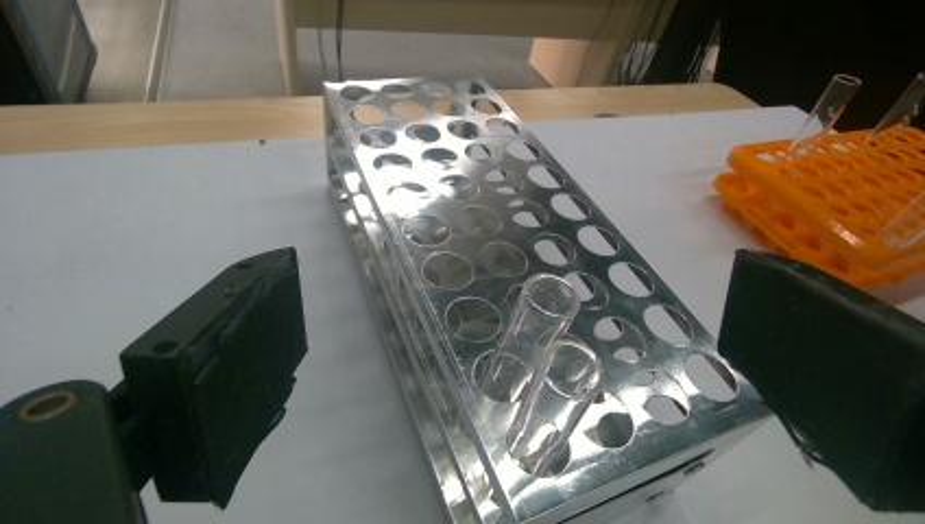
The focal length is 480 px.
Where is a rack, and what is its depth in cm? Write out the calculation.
Location: (481, 219)
Edges: (398, 380), (597, 208)
Apparent span = √((597 - 398)² + (380 - 208)²) = 263 px
Actual span ≈ 11.9 cm
Distance from the camera = focal length × actual span / apparent span = 480 × 11.9 / 263 = 21.7 cm
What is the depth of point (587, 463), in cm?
13.3
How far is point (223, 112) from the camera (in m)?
0.397
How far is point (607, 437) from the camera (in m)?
0.139
